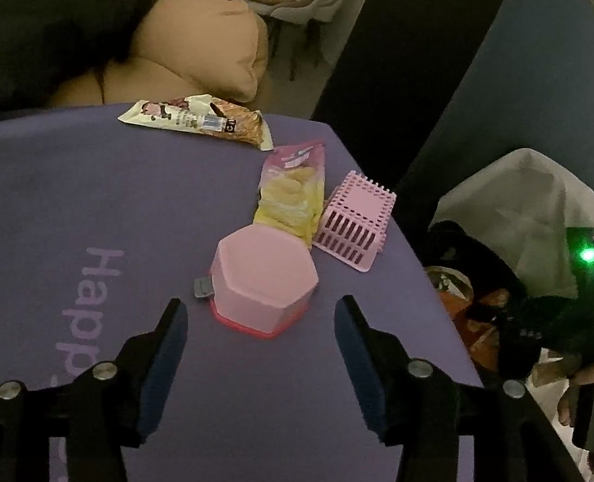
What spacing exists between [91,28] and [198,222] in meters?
0.35

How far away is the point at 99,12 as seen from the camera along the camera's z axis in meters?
0.34

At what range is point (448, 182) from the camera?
475 mm

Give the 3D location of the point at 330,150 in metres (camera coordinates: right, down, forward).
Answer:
(0.040, -0.105, 0.385)

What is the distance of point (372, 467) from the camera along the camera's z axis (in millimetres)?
162

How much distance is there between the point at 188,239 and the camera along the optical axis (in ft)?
0.76

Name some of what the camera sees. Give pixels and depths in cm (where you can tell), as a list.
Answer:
- dark panel [537, 68]
- printed wrapper [197, 120]: 30.3 cm
- yellow-pink snack packet [294, 193]: 27.2 cm
- pink hexagonal box [263, 278]: 19.0 cm
- pink slotted basket [353, 221]: 25.2 cm

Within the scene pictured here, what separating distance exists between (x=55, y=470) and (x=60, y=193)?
0.20 m

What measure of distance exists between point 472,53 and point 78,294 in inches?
18.63

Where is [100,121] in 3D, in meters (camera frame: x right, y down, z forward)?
(-0.200, -0.123, 0.287)

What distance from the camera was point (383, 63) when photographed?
0.55 m

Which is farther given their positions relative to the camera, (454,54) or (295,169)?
(454,54)

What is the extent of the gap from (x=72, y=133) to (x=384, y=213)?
300mm

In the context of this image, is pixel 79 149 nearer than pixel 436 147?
Yes

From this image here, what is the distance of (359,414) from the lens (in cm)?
18.4

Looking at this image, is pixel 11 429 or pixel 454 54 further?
pixel 454 54

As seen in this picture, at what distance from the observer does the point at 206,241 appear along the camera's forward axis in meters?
0.24

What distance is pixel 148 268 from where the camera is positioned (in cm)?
20.5
